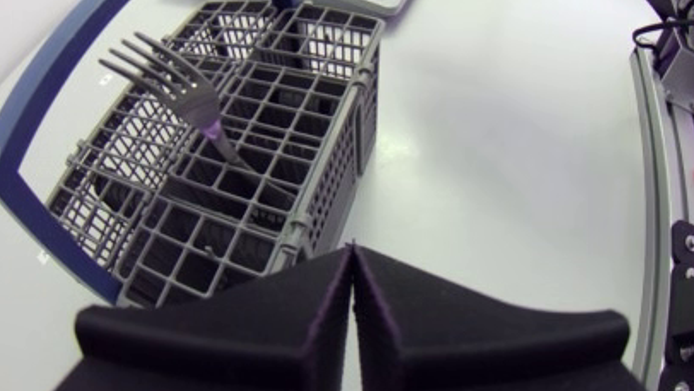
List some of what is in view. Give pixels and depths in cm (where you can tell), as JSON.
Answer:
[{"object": "basket", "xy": [320, 193], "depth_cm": 19.0}, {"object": "fork", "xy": [171, 69]}]

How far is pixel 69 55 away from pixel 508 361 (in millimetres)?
137

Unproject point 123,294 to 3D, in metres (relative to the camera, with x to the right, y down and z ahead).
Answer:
(-0.097, 0.046, 0.146)

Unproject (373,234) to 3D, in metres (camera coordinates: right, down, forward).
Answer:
(0.020, 0.030, 0.294)

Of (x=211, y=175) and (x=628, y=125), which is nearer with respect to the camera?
(x=211, y=175)

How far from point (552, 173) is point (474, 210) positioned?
0.290ft

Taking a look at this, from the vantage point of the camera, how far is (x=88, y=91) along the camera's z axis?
396 millimetres

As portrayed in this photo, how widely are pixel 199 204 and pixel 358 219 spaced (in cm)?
14.8

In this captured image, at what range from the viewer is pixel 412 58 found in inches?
15.37

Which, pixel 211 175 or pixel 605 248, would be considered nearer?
pixel 211 175

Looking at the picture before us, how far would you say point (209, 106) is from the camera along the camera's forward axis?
0.525ft

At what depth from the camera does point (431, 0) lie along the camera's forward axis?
448 millimetres

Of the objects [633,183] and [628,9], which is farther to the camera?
[628,9]

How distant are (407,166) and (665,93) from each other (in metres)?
0.303

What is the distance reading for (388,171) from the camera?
0.322 metres

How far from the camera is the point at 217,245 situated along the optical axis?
16.9cm

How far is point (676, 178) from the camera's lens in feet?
0.834

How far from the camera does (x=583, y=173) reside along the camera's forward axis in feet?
1.018
